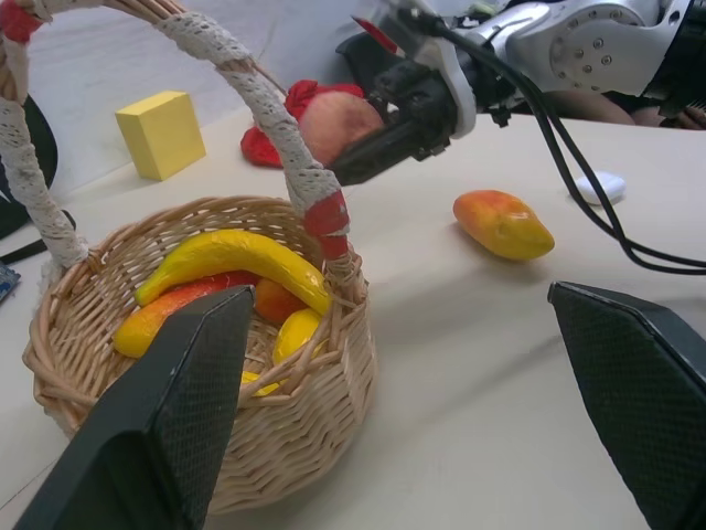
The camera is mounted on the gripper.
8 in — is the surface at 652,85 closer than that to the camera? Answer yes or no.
No.
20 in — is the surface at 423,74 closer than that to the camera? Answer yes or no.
Yes.
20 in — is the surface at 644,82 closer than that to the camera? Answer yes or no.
Yes.
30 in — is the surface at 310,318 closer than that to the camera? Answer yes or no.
Yes.
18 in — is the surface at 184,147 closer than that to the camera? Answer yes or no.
No.
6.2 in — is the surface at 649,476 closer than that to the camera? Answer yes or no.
Yes.
